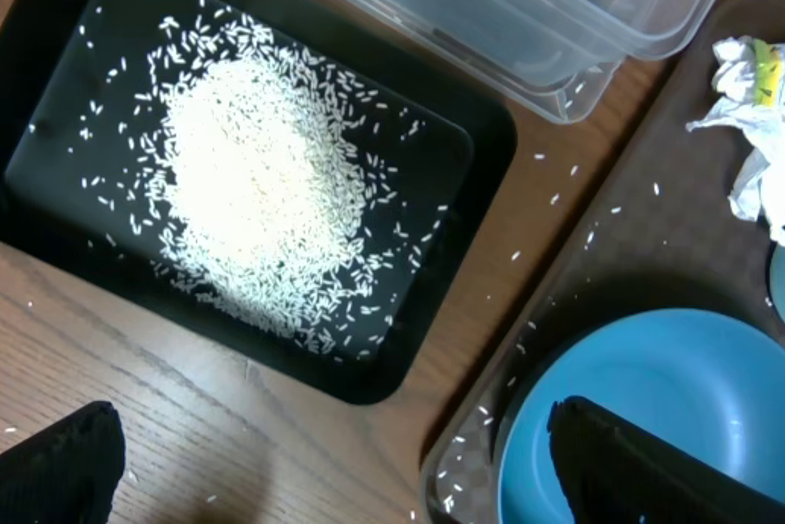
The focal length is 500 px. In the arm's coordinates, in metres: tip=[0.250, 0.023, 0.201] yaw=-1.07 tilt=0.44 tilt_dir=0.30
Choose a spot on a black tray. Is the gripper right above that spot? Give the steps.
Black tray: pixel (14, 207)
Spot straight below the gripper: (298, 299)
Offset right in the image ≈ -0.168 m
Offset up in the image ≈ 0.055 m
Image right, in the arm's axes = (cos(yaw), sin(yaw)) = (cos(-1.07), sin(-1.07)) = (0.480, -0.877)
Image up, in the arm's axes = (-sin(yaw), cos(yaw)) = (0.877, 0.480)
Move = offset right · image right + offset up · image up = -0.168 · (0.480, -0.877) + 0.055 · (0.877, 0.480) = (-0.032, 0.174) m
Target = tip + move = (0.250, 0.023) + (-0.032, 0.174) = (0.218, 0.197) m
Length of the move = √((-0.032)² + 0.174²) = 0.177 m
Lined up (within 0.02 m)? 0.177 ≥ 0.02, so no
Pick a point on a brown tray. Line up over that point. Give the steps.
Brown tray: pixel (674, 255)
Spot straight below the gripper: (298, 299)
Offset right in the image ≈ 0.244 m
Offset up in the image ≈ 0.029 m
Image right, in the arm's axes = (cos(yaw), sin(yaw)) = (cos(-1.07), sin(-1.07)) = (0.480, -0.877)
Image up, in the arm's axes = (-sin(yaw), cos(yaw)) = (0.877, 0.480)
Move = offset right · image right + offset up · image up = 0.244 · (0.480, -0.877) + 0.029 · (0.877, 0.480) = (0.143, -0.200) m
Target = tip + move = (0.250, 0.023) + (0.143, -0.200) = (0.393, -0.177) m
Length of the move = √(0.143² + (-0.200)²) = 0.246 m
Lined up before the move (within 0.02 m)? 0.246 ≥ 0.02, so no
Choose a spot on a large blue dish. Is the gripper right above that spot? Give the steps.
Large blue dish: pixel (682, 369)
Spot straight below the gripper: (298, 299)
Offset right in the image ≈ 0.247 m
Offset up in the image ≈ -0.044 m
Image right, in the arm's axes = (cos(yaw), sin(yaw)) = (cos(-1.07), sin(-1.07)) = (0.480, -0.877)
Image up, in the arm's axes = (-sin(yaw), cos(yaw)) = (0.877, 0.480)
Move = offset right · image right + offset up · image up = 0.247 · (0.480, -0.877) + (-0.044) · (0.877, 0.480) = (0.080, -0.238) m
Target = tip + move = (0.250, 0.023) + (0.080, -0.238) = (0.330, -0.215) m
Length of the move = √(0.080² + (-0.238)²) = 0.251 m
Lined up (within 0.02 m)? 0.251 ≥ 0.02, so no
